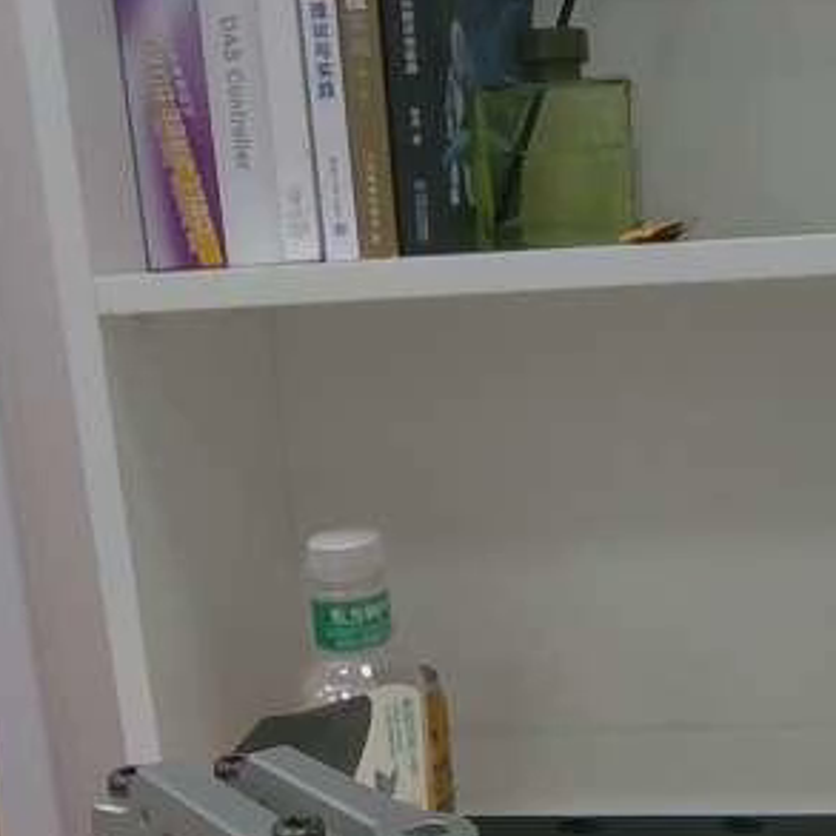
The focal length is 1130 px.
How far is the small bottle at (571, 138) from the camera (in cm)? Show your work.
Physical size ≈ 8.7 cm
Edge pixels: (475, 138), (631, 138)
Apparent size = 631 - 475 = 156 px
Depth = focal length * physical size / apparent size = 1130 * 8.7 / 156 = 63.0 cm
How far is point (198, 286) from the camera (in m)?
0.528
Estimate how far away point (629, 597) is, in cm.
79.3
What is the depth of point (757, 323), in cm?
74.9
